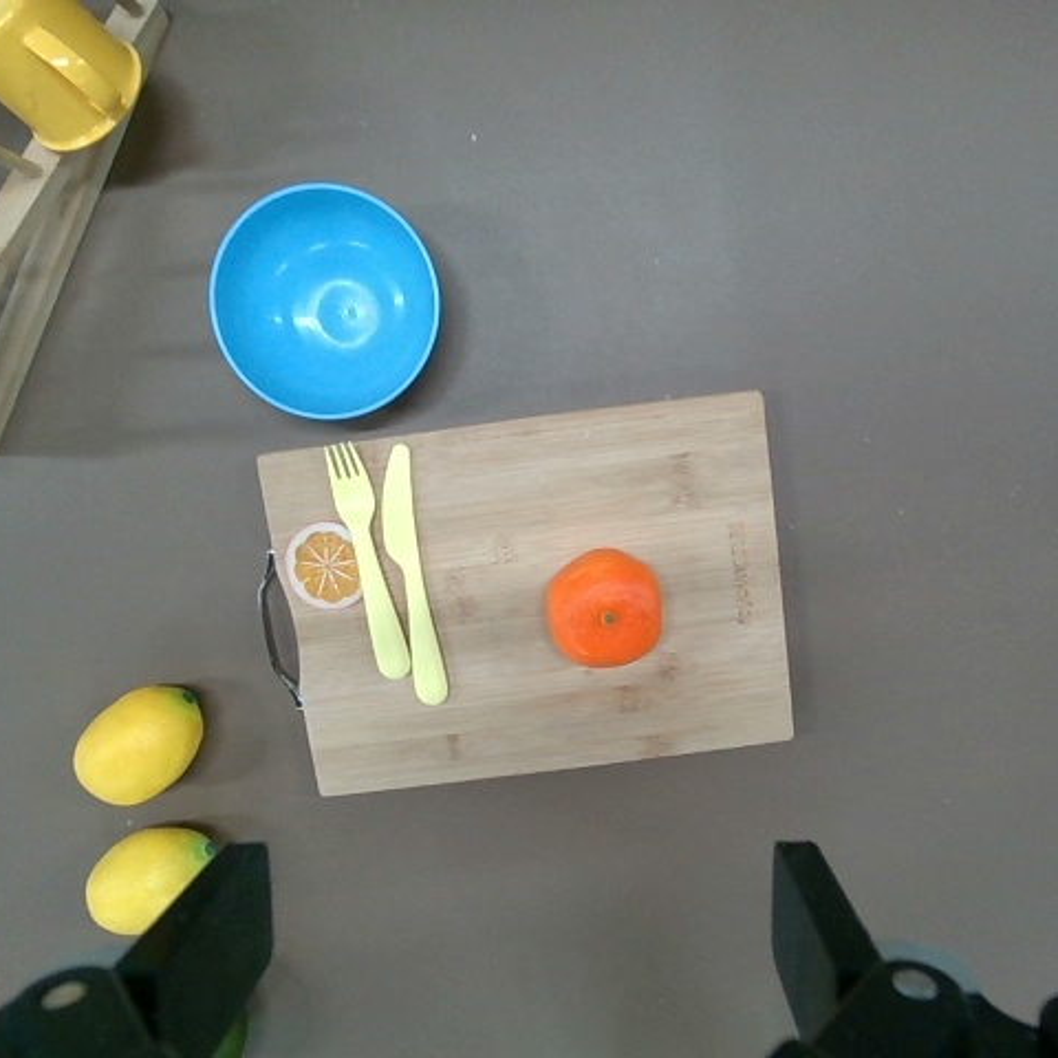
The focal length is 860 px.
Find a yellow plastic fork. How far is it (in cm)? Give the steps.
Pixel: (353, 490)
Edges: (341, 445), (399, 678)
Span in the image = sqrt((399 - 341)^2 + (678 - 445)^2) = 240 px
Real span: about 15.7 cm
Depth = focal length * real span / span in the image = 860 * 15.7 / 240 = 56.3 cm
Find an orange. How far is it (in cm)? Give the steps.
Pixel: (602, 596)
Edges: (605, 549), (605, 666)
Span in the image = 666 - 549 = 117 px
Real span: about 7.2 cm
Depth = focal length * real span / span in the image = 860 * 7.2 / 117 = 52.9 cm
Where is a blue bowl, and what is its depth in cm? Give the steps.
Pixel: (322, 285)
Edges: (240, 217), (407, 384)
Span in the image = sqrt((407 - 240)^2 + (384 - 217)^2) = 236 px
Real span: about 13.4 cm
Depth = focal length * real span / span in the image = 860 * 13.4 / 236 = 48.8 cm
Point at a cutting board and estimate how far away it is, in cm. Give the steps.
Pixel: (666, 479)
Edges: (293, 625), (777, 565)
Span in the image = sqrt((777 - 293)^2 + (625 - 565)^2) = 488 px
Real span: about 32.1 cm
Depth = focal length * real span / span in the image = 860 * 32.1 / 488 = 56.6 cm
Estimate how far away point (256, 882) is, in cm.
14.6
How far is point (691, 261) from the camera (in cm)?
54.5
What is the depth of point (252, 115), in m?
0.530
